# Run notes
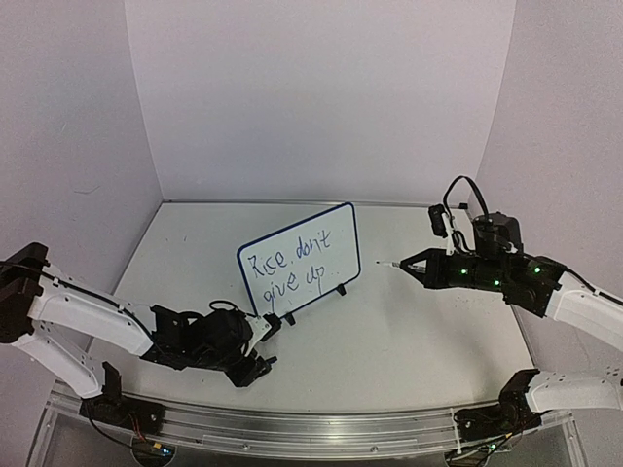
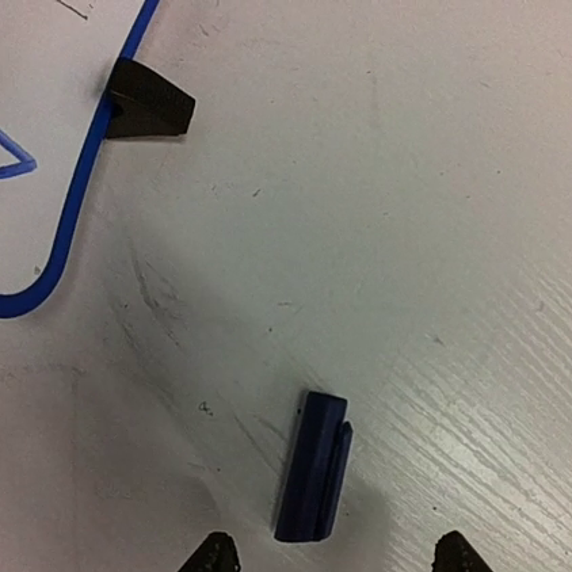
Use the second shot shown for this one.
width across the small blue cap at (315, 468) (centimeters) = 1.5
